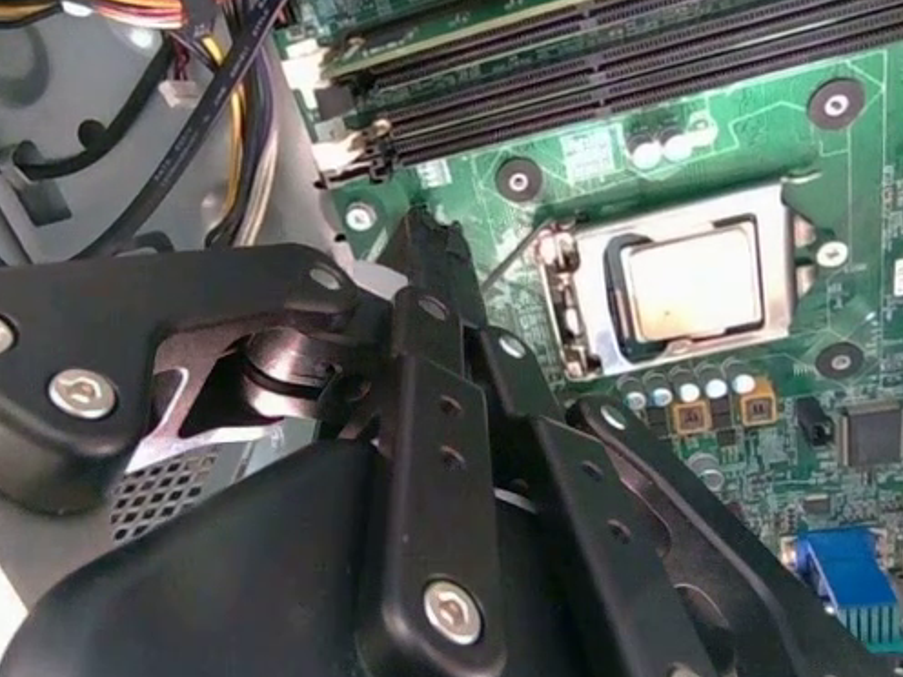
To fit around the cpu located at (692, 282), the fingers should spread 33 millimeters.
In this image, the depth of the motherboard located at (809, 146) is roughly 176 millimeters.
